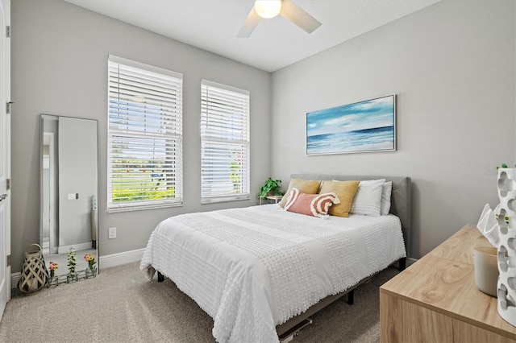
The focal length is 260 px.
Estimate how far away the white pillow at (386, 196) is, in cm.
277.1
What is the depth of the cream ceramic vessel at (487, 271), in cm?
95.5
